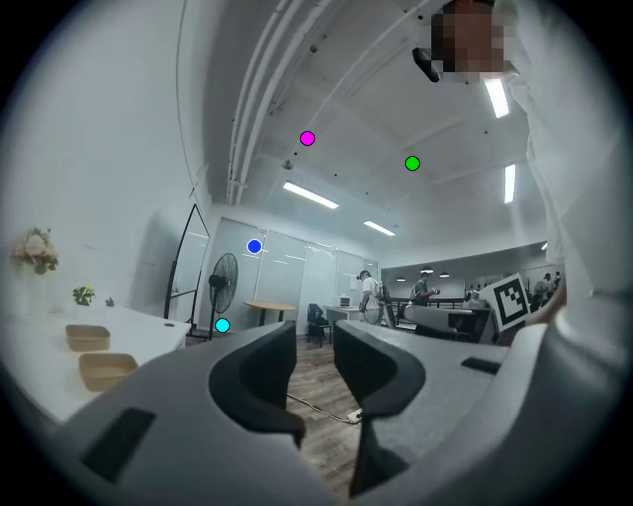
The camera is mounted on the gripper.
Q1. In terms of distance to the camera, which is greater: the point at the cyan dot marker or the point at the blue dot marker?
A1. The farther one is the point at the blue dot marker.

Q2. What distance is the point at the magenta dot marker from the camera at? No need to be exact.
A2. I'd estimate 2.6m.

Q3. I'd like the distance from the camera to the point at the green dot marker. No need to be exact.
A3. 2.9m or so.

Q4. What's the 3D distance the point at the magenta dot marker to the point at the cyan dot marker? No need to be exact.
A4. Straight line: 4.3m.

